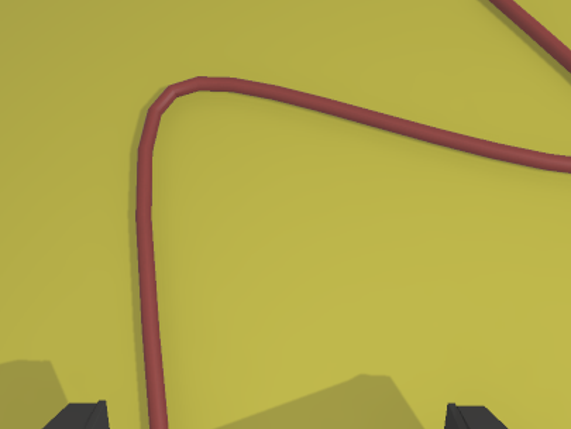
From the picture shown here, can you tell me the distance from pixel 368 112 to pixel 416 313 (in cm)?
6.0

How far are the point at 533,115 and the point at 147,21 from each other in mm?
130

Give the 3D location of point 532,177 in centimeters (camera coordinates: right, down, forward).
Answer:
(6.7, -1.0, 14.6)

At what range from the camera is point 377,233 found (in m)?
0.143

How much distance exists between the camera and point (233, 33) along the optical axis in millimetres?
180

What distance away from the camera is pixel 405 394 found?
0.409ft

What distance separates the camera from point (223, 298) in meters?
0.139

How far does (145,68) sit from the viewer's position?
0.580 ft

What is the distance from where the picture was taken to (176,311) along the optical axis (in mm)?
139

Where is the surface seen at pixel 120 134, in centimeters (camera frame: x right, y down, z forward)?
(-5.2, -2.5, 16.6)

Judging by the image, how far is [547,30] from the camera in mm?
161

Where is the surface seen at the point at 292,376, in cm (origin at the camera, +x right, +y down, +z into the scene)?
(0.2, 4.0, 12.9)

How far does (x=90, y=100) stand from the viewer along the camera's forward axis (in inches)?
6.81

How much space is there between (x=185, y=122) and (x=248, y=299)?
0.062 metres

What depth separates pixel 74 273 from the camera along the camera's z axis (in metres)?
0.147
